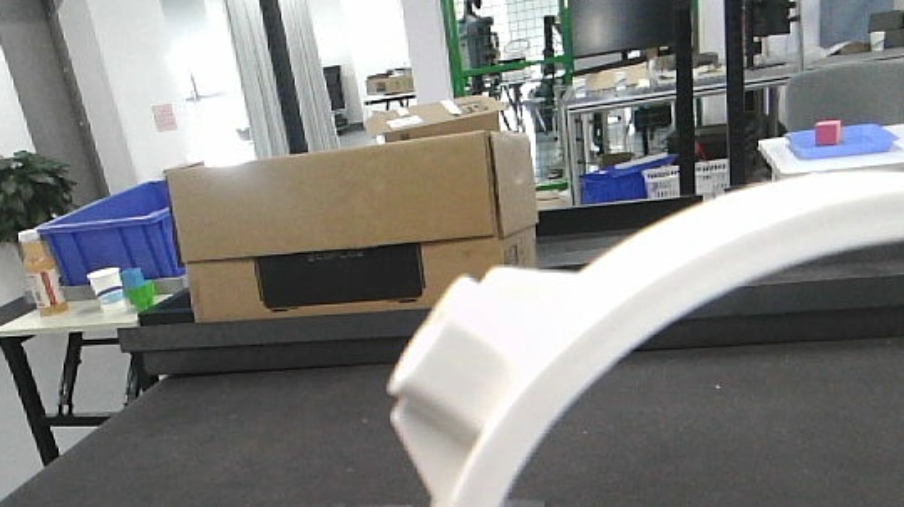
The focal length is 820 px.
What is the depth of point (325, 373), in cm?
111.5
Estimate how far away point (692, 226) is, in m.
0.09
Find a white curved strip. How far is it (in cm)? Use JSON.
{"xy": [551, 332], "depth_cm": 8.5}
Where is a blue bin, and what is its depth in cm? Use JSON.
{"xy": [123, 231], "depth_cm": 178.7}
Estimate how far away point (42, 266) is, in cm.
176.5
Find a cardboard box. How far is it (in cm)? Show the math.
Position in the image: (350, 231)
Edges: (183, 252), (534, 208)
Span in pixels = sqrt((534 - 183)^2 + (252 - 208)^2) = 354 px
Actual span: about 48.4 cm
Depth = focal length * actual span / span in pixels = 820 * 48.4 / 354 = 112.1 cm
